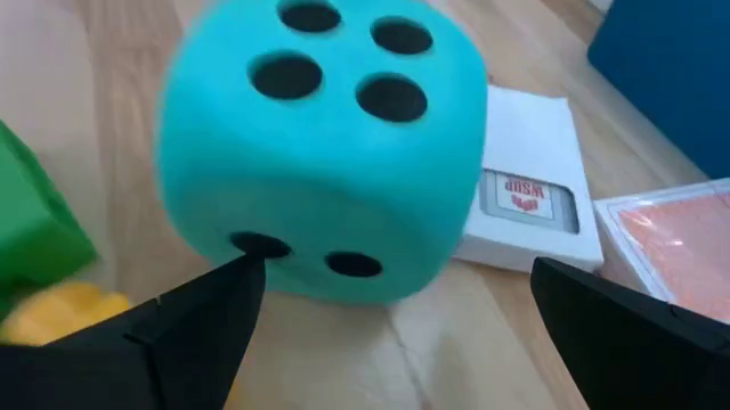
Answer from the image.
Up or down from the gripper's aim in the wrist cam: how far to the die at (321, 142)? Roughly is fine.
Up: 41 mm

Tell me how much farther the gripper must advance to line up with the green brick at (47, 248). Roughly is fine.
7 mm

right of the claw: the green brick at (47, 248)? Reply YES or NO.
NO

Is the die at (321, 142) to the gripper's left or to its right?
Left

